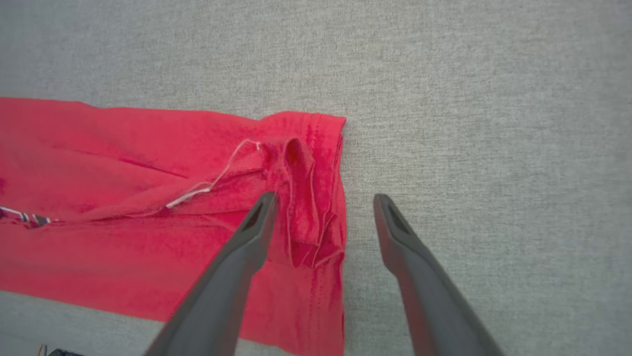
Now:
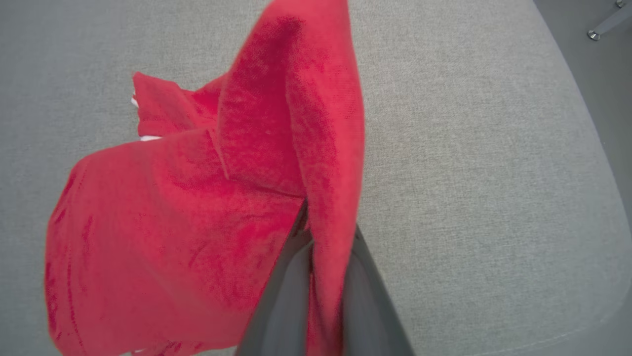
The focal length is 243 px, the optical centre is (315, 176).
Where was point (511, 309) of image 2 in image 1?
out of view
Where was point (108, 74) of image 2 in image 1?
[200, 16]
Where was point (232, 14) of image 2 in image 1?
out of view
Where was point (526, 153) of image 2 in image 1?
out of view
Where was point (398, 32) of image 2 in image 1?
out of view
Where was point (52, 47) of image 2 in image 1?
out of view
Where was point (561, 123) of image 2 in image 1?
out of view
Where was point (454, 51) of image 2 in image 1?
out of view
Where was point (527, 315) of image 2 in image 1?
out of view
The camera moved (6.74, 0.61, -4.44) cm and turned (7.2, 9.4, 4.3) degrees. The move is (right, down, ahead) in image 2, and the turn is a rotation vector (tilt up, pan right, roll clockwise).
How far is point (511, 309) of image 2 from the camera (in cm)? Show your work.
In image 1: out of view, so can't triangulate
Estimated depth ≈ 16.0 cm
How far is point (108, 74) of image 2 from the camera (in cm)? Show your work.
In image 1: (200, 16)
Lens distortion: too large to triangulate
Estimated depth ≈ 20.6 cm
